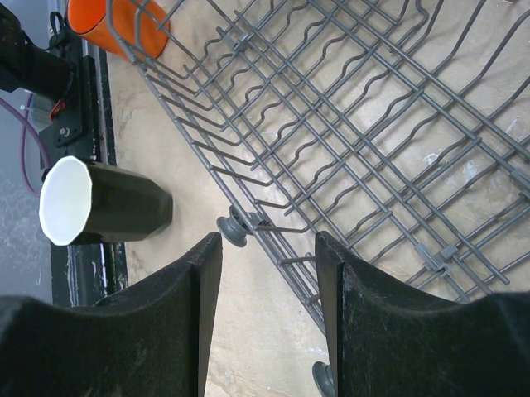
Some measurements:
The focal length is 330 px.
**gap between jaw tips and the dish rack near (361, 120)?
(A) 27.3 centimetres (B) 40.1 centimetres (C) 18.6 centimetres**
(C)

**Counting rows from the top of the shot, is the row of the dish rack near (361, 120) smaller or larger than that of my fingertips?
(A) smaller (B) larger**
(A)

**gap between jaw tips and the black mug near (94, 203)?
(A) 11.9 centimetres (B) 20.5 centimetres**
(B)

